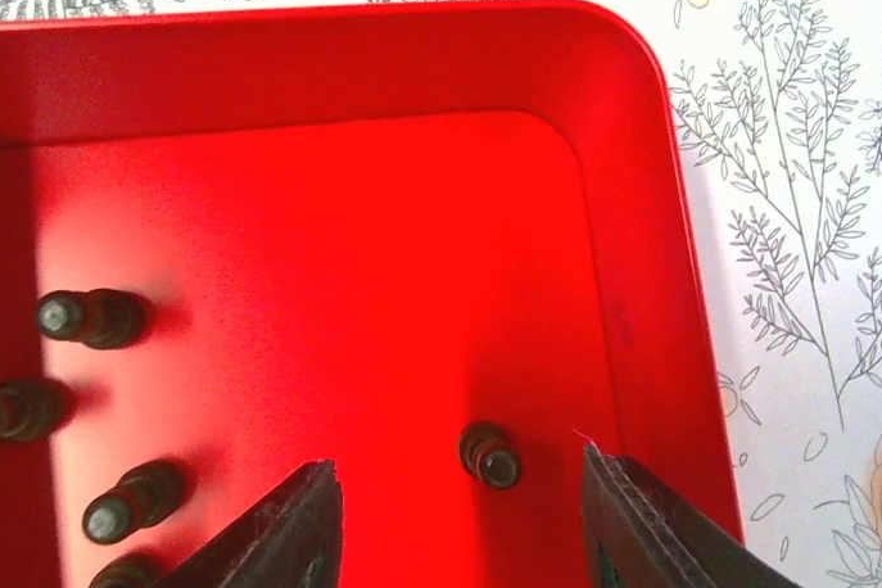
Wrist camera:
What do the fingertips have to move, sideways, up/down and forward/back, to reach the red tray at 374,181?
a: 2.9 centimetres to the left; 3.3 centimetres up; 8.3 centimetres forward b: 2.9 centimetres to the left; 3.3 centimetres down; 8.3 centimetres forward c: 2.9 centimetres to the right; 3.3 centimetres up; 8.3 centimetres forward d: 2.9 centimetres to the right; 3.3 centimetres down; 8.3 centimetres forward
a
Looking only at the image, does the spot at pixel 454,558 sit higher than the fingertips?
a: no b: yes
a
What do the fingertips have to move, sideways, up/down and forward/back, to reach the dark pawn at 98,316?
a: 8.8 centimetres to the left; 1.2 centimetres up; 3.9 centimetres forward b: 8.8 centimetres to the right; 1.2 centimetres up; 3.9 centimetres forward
a
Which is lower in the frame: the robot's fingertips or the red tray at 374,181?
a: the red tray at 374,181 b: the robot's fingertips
b
